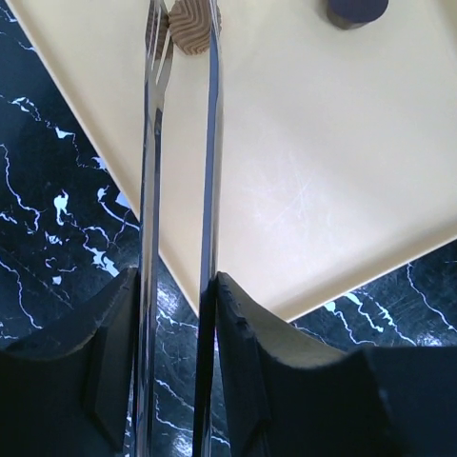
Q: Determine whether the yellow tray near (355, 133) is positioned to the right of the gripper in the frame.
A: Yes.
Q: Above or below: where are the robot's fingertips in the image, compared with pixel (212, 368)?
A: Above.
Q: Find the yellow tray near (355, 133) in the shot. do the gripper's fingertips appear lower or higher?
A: Lower.
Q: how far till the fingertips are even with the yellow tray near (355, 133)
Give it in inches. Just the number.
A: 4.4
